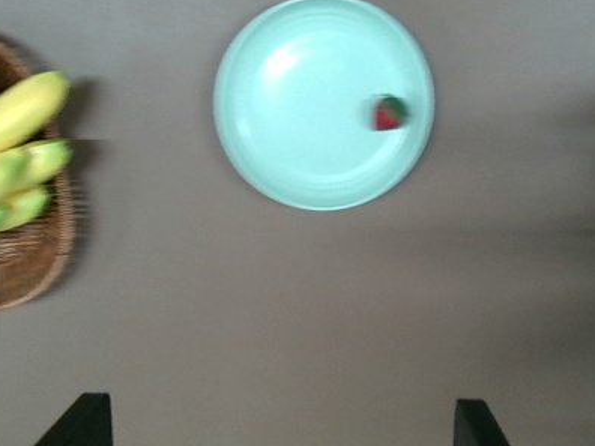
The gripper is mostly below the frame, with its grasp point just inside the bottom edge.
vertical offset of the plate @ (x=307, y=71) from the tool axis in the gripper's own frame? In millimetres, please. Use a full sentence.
In gripper coordinates, the vertical correction needed to align with the plate @ (x=307, y=71) is 161 mm up.

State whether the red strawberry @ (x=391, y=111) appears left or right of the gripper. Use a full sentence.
To grasp the red strawberry @ (x=391, y=111), the jaws have to slide right.

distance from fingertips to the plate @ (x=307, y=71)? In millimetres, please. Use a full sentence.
Measured at the fingertips, my distance to the plate @ (x=307, y=71) is 433 mm.

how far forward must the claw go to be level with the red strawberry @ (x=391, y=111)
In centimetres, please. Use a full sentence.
Along where the gripper points, the separation between its tips and the red strawberry @ (x=391, y=111) is 38.7 cm.

